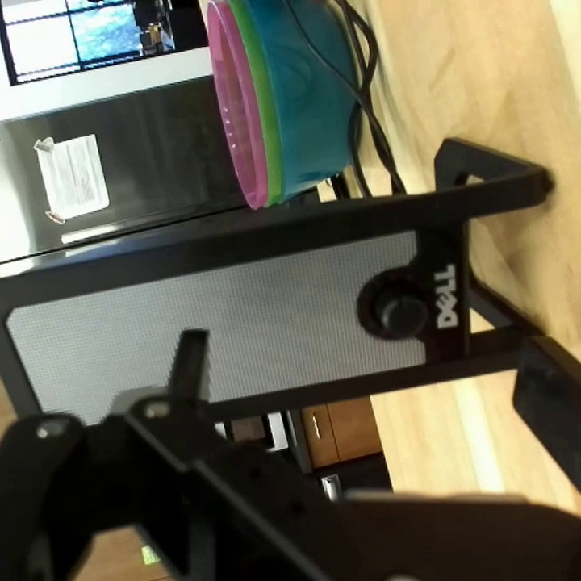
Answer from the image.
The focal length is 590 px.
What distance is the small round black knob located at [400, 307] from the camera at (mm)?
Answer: 170 mm
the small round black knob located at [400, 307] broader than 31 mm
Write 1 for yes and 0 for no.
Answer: 0
